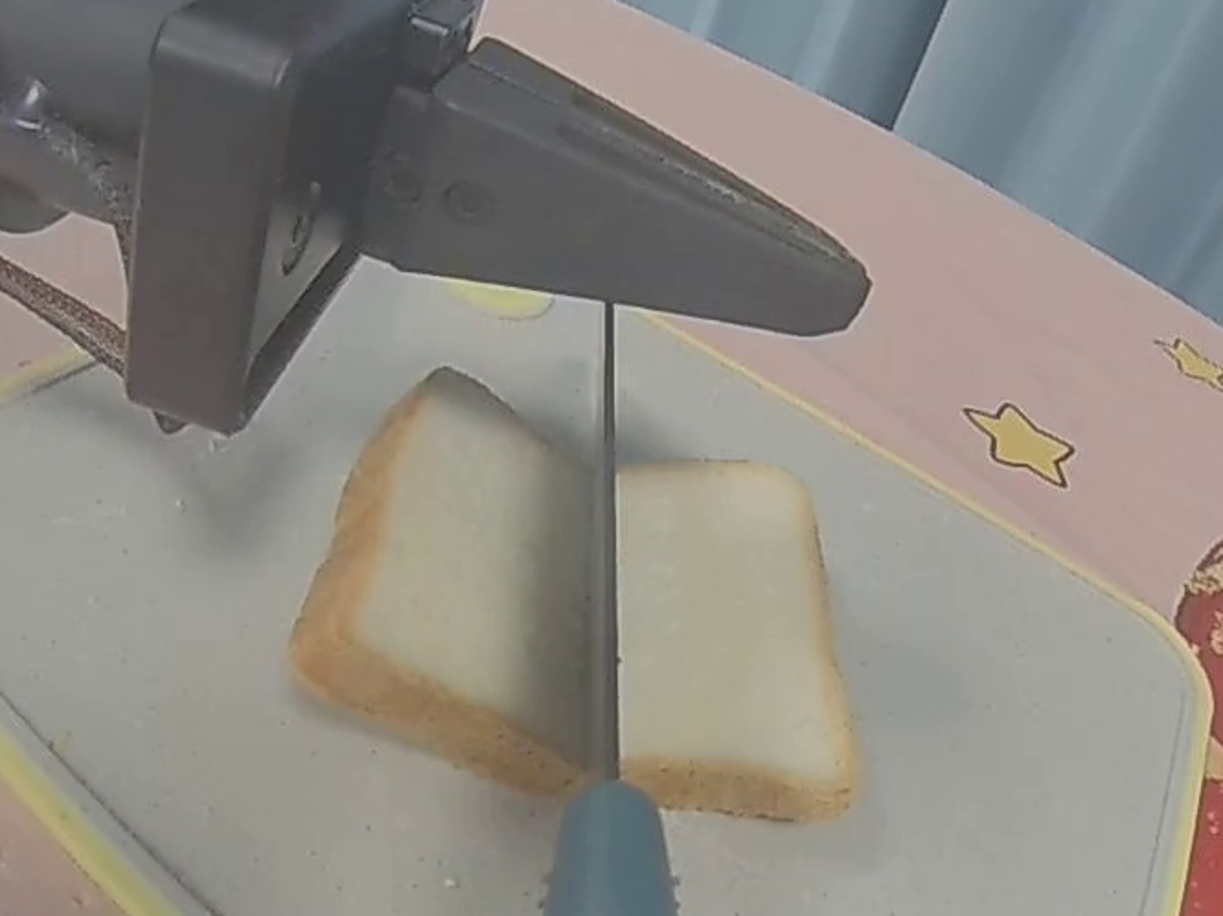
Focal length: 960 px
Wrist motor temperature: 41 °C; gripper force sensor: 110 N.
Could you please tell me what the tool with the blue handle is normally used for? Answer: It is normally used for cutting or slicing food.
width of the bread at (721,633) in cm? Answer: 3.8
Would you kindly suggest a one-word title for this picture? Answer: Slicing
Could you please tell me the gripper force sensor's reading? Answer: 110 N
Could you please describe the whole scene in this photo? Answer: A knife with a blue handle is positioned between two pieces of white bread with browned crusts, resting on a grey board with yellow edging. A dark gripper reaches in from the upper left. The surface beneath is pink with yellow star decorations, and blue-grey folds are visible at the top right.
